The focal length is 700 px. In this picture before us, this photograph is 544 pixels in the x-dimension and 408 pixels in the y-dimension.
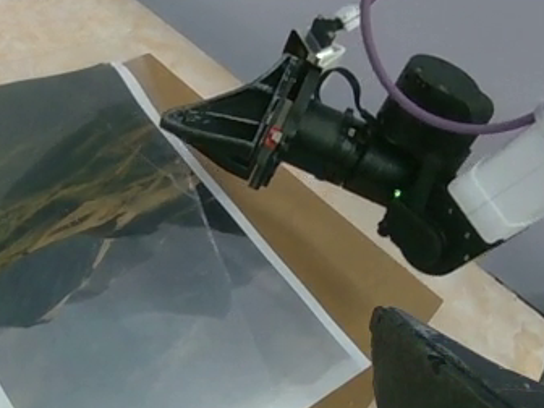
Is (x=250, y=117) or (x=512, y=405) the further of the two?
(x=250, y=117)

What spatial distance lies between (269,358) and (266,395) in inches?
1.38

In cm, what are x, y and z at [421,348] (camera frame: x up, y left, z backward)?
(-2.5, -2.5, -12.3)

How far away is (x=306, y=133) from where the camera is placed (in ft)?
1.854

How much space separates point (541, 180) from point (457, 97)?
0.268ft

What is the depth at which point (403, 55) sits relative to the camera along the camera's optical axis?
798 mm

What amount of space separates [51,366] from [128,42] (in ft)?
1.410

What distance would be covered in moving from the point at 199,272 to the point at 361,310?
0.159 m

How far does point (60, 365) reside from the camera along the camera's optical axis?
474 mm

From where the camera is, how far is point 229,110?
0.573 m

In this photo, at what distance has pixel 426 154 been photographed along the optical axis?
1.797ft

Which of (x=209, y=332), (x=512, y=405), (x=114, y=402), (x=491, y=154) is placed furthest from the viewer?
(x=209, y=332)

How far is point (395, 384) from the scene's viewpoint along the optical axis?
135 millimetres

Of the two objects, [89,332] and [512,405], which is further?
[89,332]

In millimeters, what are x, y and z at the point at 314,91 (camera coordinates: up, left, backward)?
(90, -32, -581)

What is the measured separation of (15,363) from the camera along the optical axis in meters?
0.458

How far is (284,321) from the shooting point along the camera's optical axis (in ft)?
1.966

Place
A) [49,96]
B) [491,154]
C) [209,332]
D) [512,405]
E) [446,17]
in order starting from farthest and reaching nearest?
[446,17]
[49,96]
[209,332]
[491,154]
[512,405]

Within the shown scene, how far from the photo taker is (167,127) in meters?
0.560

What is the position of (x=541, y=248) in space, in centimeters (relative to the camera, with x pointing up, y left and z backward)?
(-5.1, -29.3, -82.3)

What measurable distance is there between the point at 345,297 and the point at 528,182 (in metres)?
0.213

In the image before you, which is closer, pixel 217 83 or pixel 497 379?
pixel 497 379

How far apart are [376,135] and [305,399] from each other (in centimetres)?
21.4
